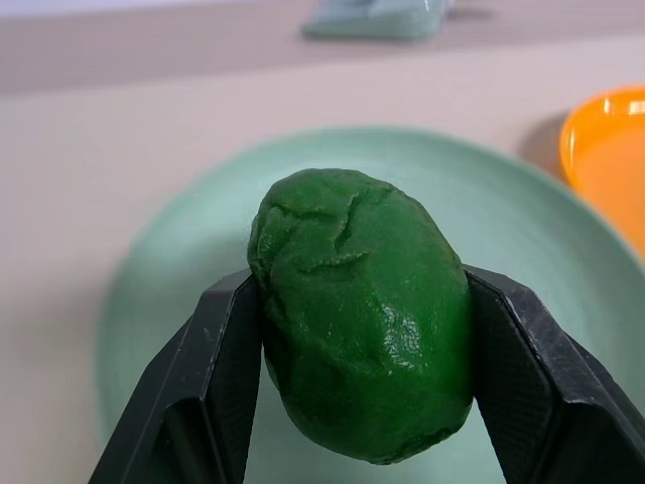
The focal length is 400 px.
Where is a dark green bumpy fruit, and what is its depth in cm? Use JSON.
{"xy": [368, 332], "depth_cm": 7.1}
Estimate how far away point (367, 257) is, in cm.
7.7
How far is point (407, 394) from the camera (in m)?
0.07
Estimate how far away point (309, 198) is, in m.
0.09
